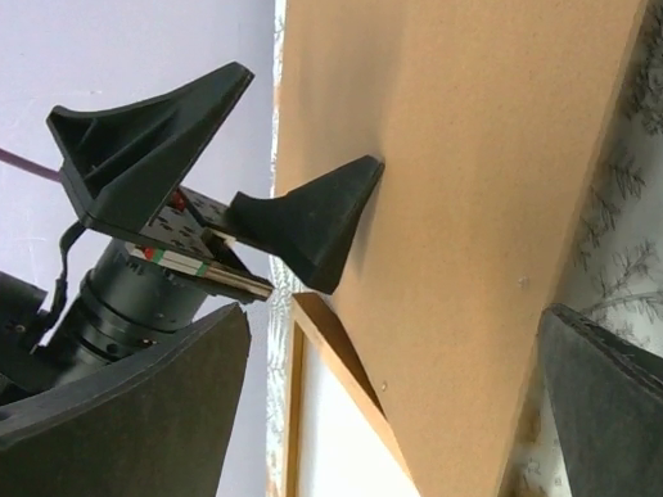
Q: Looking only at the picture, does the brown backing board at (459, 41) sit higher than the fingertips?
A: Yes.
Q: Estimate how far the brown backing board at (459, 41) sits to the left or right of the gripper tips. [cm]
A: I'd say 2.7 centimetres right.
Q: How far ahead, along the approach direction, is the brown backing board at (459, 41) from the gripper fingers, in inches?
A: About 5.1 inches.
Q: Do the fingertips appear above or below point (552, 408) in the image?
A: The fingertips appear above point (552, 408) in the image.
